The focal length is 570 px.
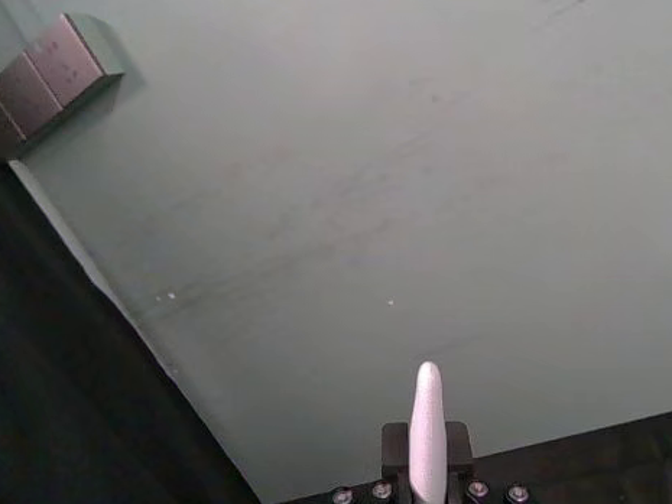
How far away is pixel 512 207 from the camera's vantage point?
2.129 ft

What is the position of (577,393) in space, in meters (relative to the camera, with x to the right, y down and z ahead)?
(0.309, 0.182, 0.712)

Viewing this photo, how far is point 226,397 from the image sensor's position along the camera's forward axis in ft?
3.06

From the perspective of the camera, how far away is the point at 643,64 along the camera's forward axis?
0.54 m

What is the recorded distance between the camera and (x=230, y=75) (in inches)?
27.91

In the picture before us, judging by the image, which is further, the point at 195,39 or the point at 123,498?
the point at 123,498

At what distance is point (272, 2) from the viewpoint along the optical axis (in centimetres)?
65.3

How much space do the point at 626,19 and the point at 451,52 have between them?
0.18 meters

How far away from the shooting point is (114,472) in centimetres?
90.2

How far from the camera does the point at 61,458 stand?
86.6 cm

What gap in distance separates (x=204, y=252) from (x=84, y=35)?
1.043 feet

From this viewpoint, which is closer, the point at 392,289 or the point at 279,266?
the point at 392,289

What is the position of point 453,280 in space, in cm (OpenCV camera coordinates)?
(14.8, 3.6, 71.2)

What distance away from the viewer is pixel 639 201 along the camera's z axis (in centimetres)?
59.6

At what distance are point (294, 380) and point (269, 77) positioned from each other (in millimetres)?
442

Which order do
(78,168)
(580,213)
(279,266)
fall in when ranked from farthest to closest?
(78,168) → (279,266) → (580,213)

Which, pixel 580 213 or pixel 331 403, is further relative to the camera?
pixel 331 403

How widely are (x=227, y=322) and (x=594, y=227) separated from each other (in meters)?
0.53

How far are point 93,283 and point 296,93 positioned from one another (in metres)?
0.46

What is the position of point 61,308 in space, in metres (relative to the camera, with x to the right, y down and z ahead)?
(-0.402, 0.082, 0.875)

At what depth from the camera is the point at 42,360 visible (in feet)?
2.85

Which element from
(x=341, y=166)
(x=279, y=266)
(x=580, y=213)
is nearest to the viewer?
(x=580, y=213)
